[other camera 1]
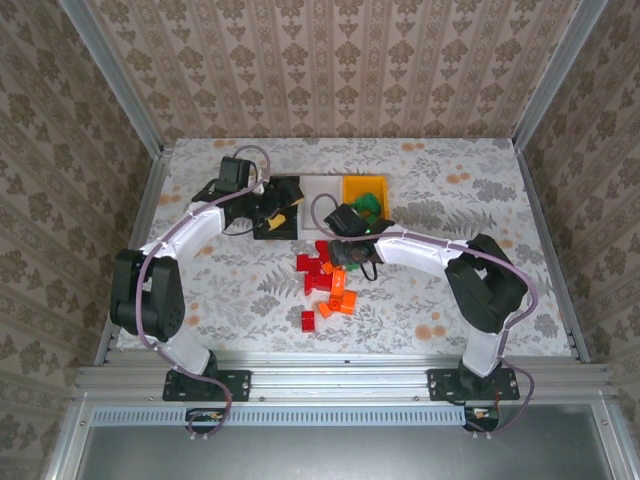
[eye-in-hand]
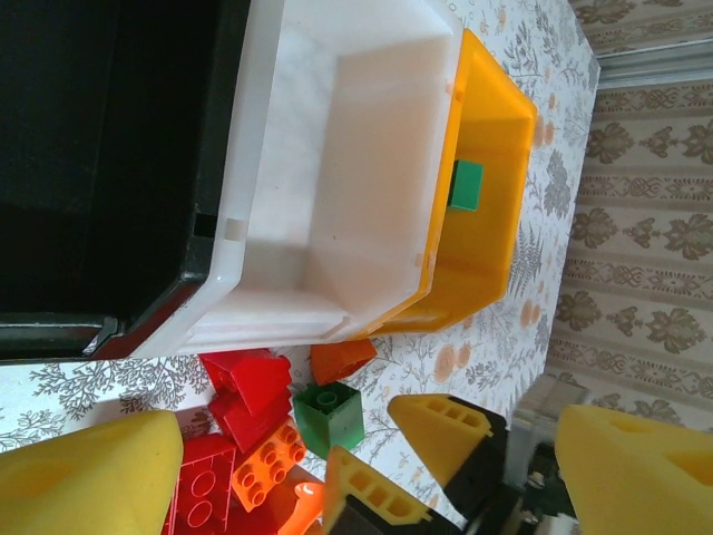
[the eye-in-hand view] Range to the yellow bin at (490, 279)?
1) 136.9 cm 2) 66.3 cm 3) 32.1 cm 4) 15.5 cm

3

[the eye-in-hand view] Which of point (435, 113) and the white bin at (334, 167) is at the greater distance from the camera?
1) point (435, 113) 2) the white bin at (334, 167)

2

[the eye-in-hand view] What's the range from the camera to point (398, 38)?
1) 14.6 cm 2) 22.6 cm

2

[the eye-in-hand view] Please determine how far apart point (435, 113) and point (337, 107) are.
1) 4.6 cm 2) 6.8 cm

2

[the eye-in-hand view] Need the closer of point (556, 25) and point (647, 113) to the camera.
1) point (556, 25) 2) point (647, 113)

1

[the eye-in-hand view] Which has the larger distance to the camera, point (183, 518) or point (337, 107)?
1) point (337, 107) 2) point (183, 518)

1

